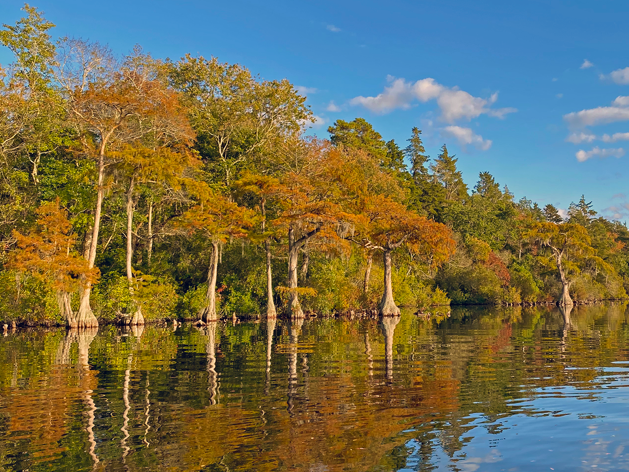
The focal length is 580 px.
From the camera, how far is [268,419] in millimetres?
9328

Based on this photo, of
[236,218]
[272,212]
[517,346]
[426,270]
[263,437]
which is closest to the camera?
[263,437]

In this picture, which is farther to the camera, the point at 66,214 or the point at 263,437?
the point at 66,214

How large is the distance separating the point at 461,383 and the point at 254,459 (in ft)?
22.0

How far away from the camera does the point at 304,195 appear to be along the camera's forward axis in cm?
4279

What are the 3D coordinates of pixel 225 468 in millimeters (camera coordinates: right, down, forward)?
(-1055, 2743, 6879)

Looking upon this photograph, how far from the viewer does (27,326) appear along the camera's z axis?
120 ft

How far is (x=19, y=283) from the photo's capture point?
34572 mm

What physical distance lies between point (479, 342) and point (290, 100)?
127 ft

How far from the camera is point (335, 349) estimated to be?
21.0 metres

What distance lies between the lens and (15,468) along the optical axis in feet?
23.2

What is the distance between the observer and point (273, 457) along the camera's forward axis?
725 cm

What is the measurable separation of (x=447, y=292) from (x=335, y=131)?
25.1m

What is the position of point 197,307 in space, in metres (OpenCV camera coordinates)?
(-8.68, 5.32, 43.34)

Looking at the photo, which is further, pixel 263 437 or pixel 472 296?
pixel 472 296

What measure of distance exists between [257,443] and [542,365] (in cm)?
1039

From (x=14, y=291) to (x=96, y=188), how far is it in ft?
26.3

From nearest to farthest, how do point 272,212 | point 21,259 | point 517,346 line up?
point 517,346
point 21,259
point 272,212

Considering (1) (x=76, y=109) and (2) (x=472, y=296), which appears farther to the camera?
(2) (x=472, y=296)

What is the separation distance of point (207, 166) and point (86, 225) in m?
12.0

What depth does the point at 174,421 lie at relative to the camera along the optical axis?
30.7ft

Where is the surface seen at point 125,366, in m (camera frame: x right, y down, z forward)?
(-5.47, 3.76, 16.93)

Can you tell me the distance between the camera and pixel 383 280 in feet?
173
